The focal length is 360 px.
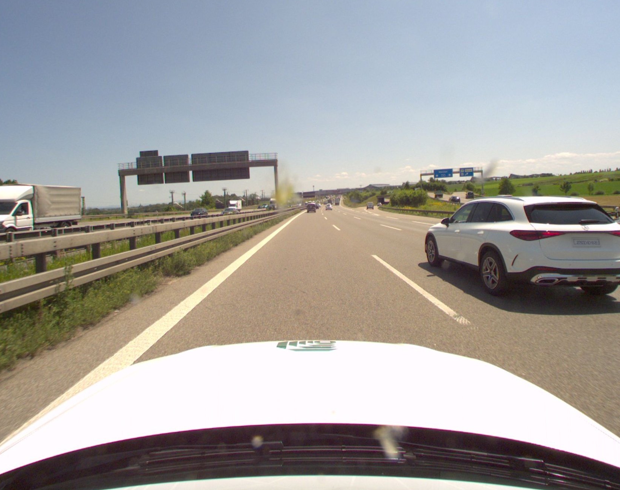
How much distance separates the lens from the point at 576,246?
14.4 feet

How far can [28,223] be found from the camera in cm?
2048

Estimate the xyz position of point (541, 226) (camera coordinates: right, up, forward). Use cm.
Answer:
(317, 26, 506)

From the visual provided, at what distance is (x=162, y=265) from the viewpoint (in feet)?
27.5

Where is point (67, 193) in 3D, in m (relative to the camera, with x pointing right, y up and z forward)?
(-16.25, 3.39, 23.64)

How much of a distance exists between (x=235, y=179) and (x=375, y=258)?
47.4 m

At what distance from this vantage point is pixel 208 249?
10.3 metres

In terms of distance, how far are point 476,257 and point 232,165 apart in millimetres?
50190

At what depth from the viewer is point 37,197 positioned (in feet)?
70.0

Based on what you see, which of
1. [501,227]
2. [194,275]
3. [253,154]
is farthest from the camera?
[253,154]

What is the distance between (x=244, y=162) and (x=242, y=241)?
40436 millimetres

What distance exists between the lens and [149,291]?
6479mm

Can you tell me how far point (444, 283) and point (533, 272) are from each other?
2.35 metres

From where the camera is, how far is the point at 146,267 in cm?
766

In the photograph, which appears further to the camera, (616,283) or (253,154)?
(253,154)

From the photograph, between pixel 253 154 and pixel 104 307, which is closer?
pixel 104 307

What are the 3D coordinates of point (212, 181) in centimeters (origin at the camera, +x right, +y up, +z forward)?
(-1508, 982, 5494)

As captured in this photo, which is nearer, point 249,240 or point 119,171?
point 249,240

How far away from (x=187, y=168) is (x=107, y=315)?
52423mm

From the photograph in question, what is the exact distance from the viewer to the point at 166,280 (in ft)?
24.2

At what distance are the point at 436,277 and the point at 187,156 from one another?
175 ft

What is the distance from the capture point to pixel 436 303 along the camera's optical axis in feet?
19.3

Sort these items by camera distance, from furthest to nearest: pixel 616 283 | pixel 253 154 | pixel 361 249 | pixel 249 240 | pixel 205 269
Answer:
pixel 253 154
pixel 249 240
pixel 361 249
pixel 205 269
pixel 616 283
